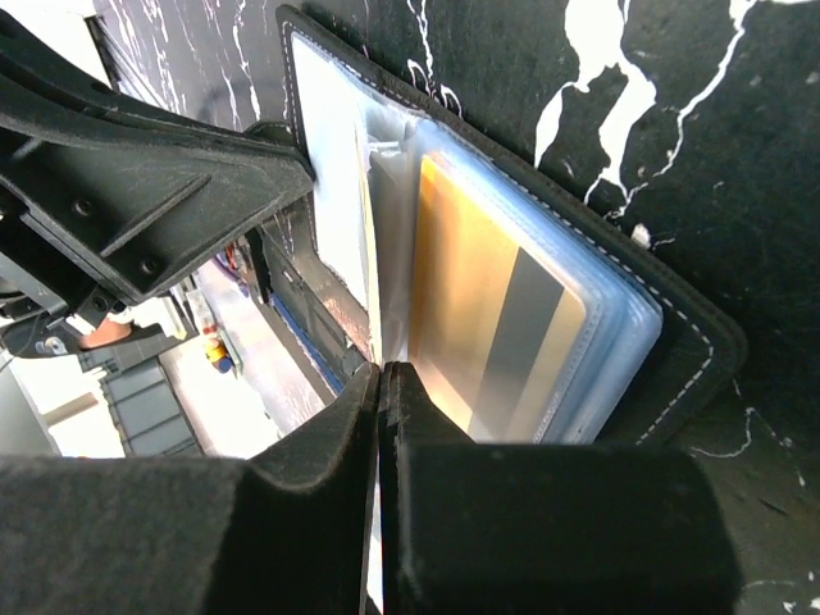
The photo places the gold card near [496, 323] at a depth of 0.116 m.
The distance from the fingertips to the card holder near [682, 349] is 0.085 m.
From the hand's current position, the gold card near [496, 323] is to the right.
